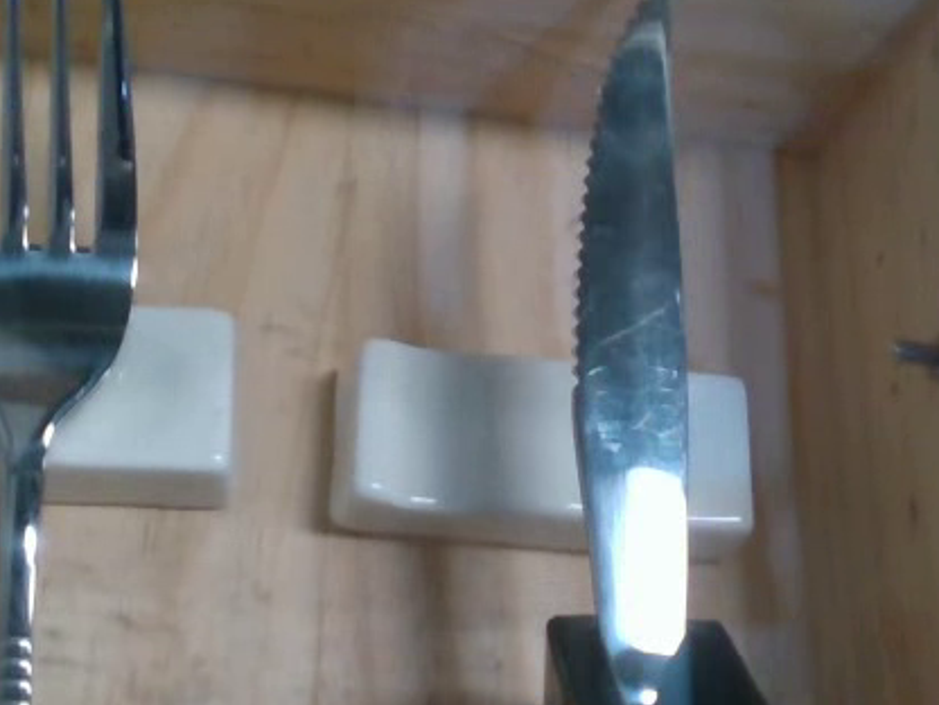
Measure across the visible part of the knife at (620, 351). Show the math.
Actual size ≈ 1.4 cm
Edges: (576, 351), (685, 351)
Size in pixels = 685 − 576 = 109 px
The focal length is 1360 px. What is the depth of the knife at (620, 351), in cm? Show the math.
Distance from the camera = focal length × actual size ÷ size in pixels = 1360 × 1.4 ÷ 109 = 17.5 cm
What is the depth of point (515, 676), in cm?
24.1
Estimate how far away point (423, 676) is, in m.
0.24
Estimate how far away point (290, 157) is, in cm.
27.2
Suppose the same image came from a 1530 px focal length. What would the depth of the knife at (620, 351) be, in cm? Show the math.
Distance from the camera = focal length × actual size ÷ size in pixels = 1530 × 1.4 ÷ 109 = 19.7 cm
